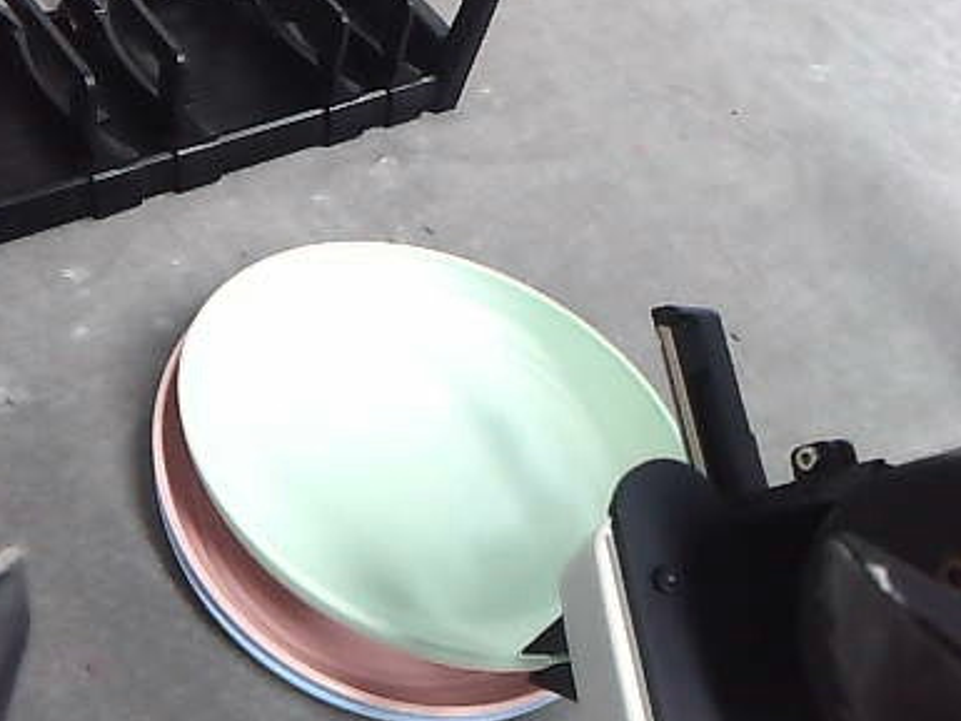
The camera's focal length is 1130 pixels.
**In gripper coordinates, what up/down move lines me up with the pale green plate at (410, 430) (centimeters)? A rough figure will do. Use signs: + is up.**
-13

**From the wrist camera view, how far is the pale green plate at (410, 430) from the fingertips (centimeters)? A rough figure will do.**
33

